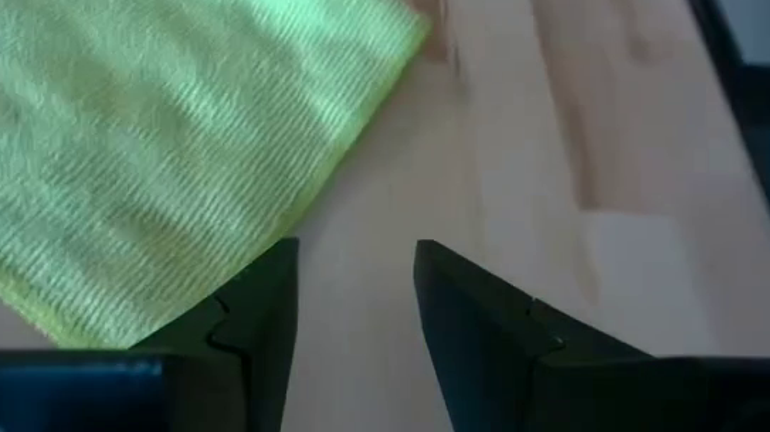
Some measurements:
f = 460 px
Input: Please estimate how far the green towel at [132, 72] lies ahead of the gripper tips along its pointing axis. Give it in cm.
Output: 5.1 cm
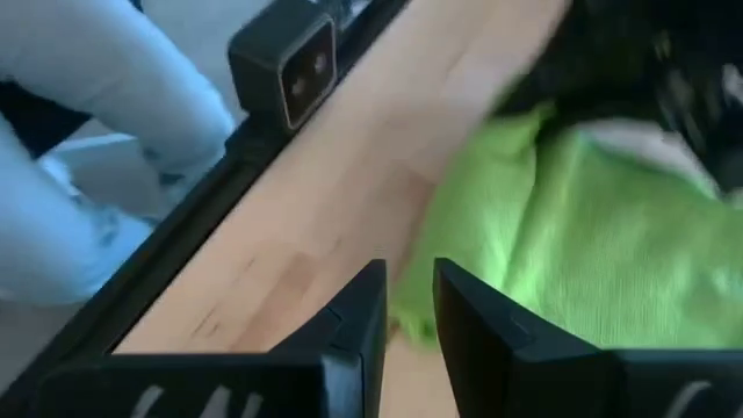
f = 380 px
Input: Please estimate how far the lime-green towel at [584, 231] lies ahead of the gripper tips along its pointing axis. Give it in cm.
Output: 7.2 cm
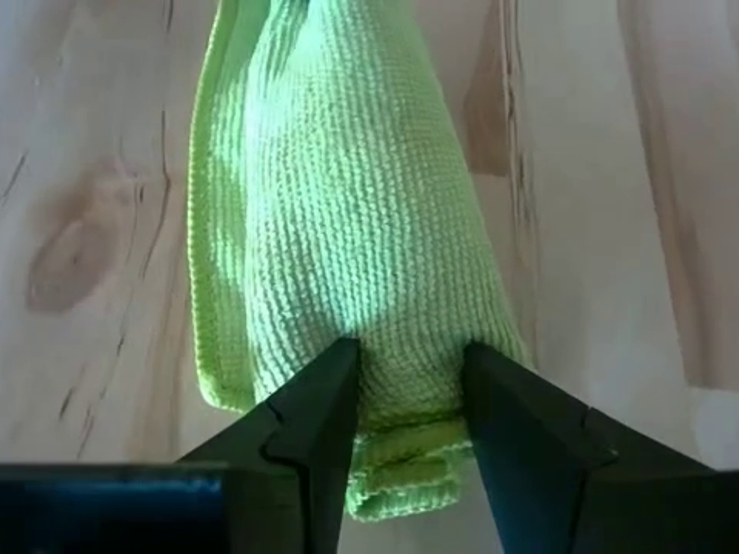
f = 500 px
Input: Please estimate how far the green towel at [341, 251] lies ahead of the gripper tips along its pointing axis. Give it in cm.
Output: 0.6 cm
